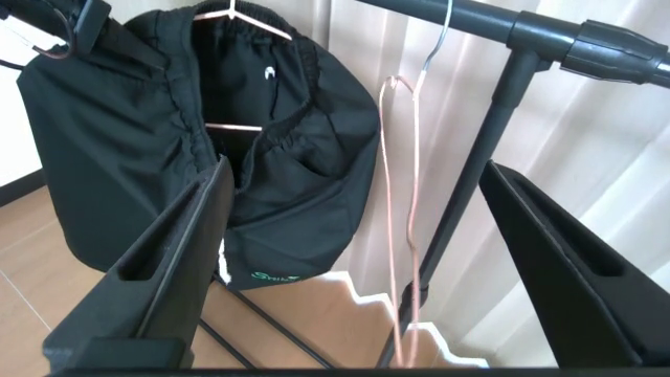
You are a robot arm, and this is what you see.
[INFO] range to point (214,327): 49in
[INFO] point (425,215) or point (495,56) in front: point (495,56)
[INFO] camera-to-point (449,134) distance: 32in
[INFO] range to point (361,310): 54in
